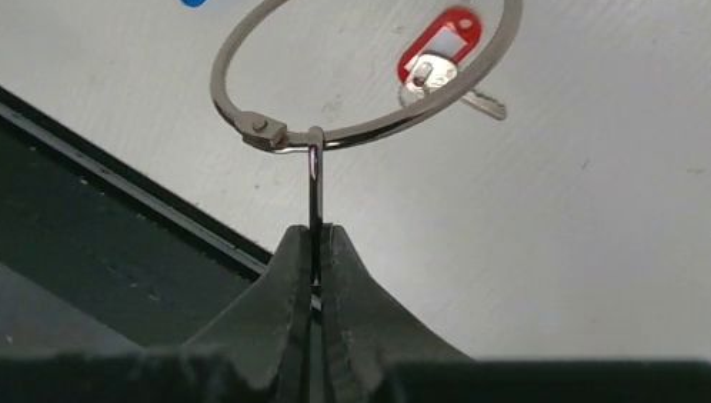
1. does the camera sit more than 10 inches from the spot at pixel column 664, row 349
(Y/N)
Y
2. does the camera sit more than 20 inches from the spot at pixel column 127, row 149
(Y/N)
N
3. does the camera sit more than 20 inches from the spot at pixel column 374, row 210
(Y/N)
N
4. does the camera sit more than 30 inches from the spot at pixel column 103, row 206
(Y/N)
N
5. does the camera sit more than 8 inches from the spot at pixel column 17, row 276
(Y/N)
Y
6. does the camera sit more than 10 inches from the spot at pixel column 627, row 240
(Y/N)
Y
